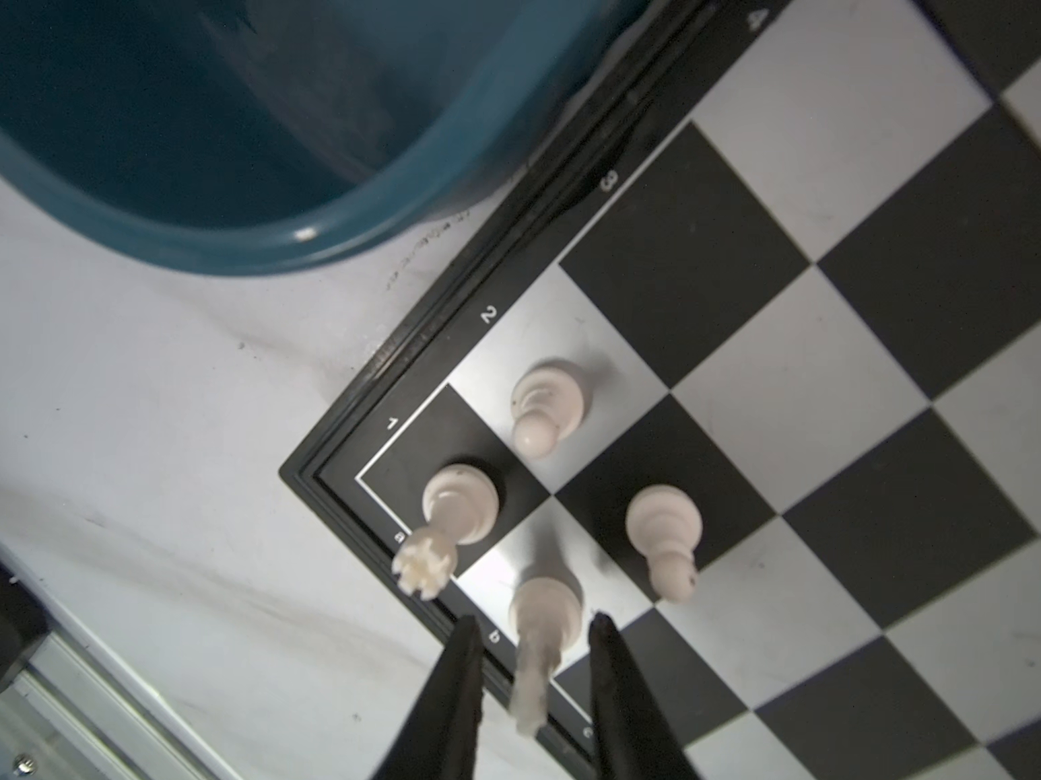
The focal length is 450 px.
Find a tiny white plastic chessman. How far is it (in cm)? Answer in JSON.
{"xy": [460, 497], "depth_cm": 10.2}
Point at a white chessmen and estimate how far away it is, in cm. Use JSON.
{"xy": [549, 394], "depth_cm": 9.3}
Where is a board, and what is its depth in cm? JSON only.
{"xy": [841, 245], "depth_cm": 8.6}
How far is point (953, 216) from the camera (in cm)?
8.2
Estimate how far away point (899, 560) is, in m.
0.098
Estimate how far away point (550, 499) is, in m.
0.108
